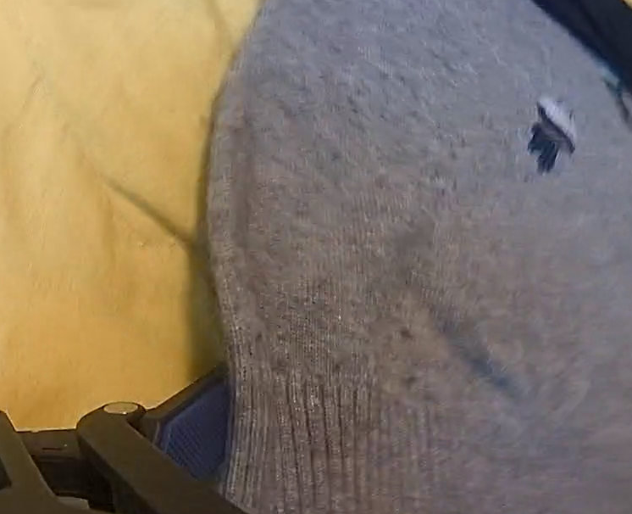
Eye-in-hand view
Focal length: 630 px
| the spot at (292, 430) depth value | 15 cm |
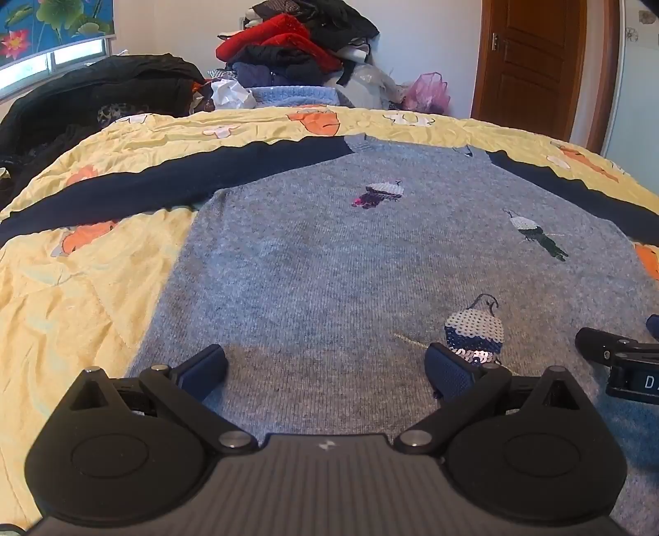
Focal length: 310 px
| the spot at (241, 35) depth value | 130 cm |
